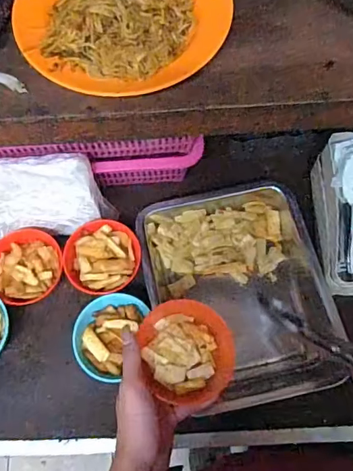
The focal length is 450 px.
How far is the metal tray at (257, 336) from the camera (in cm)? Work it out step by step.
Endpoints: (217, 191), (267, 403)
Real size ≈ 31.7 cm
Apparent size = √((267 - 217)² + (403 - 191)²) = 218 px
Distance from the camera = focal length × real size / apparent size = 450 × 31.7 / 218 = 65.4 cm
